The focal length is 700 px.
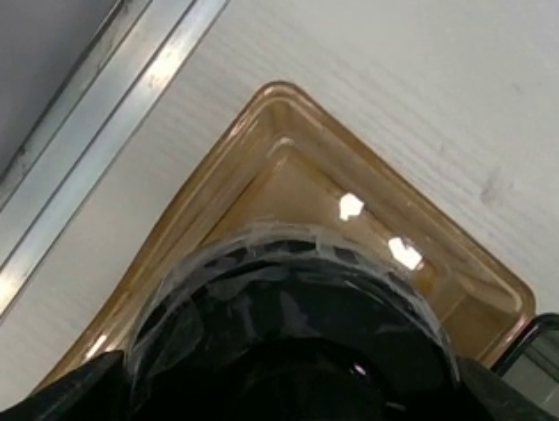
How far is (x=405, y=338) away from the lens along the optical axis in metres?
0.116

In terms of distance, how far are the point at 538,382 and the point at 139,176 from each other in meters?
0.133

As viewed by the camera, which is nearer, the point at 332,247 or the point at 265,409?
the point at 265,409

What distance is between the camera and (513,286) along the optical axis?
6.08 inches

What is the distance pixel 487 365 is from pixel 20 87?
0.544 ft

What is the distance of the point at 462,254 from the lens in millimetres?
159

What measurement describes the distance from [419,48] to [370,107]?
23mm

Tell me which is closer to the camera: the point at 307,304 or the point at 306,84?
the point at 307,304

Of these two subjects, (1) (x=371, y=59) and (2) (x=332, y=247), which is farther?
(1) (x=371, y=59)

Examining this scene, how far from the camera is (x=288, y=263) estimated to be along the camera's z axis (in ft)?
0.404

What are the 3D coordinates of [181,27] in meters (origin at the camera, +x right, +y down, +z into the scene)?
(-0.030, -0.056, 0.224)

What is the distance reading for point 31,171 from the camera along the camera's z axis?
0.241 meters

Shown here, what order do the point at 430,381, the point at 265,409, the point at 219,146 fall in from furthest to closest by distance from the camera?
the point at 219,146 > the point at 430,381 > the point at 265,409

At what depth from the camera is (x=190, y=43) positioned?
0.222 meters

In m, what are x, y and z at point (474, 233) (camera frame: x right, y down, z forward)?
(0.062, 0.007, 0.219)

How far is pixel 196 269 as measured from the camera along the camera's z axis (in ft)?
0.434

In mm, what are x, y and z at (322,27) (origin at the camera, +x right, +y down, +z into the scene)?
(13, -55, 219)

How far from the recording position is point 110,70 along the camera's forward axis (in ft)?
0.764

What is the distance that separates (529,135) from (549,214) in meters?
0.026

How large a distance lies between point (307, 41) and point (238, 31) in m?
0.021

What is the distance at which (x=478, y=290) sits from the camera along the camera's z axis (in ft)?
0.535

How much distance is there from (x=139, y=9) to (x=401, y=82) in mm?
87

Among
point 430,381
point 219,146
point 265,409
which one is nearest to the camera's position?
point 265,409
